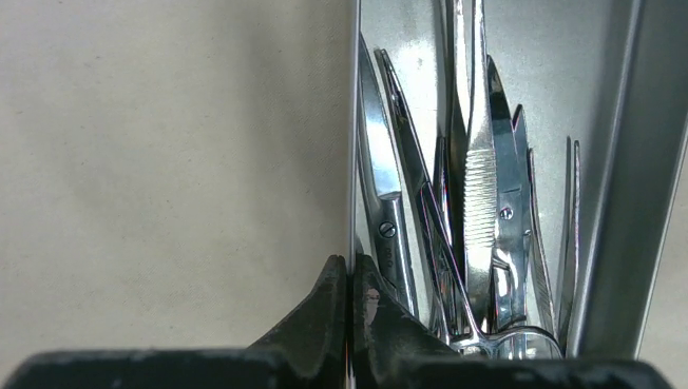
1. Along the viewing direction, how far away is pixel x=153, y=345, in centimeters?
approx. 17.2 cm
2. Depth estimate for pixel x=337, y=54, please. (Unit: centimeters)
approx. 14.9 cm
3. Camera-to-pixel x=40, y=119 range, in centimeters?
approx. 15.1 cm
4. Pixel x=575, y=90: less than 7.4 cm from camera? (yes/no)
no
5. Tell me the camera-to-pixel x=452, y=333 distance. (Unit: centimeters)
approx. 15.2 cm
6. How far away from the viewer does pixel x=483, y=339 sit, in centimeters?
approx. 15.2 cm
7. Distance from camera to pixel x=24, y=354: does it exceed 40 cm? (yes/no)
no
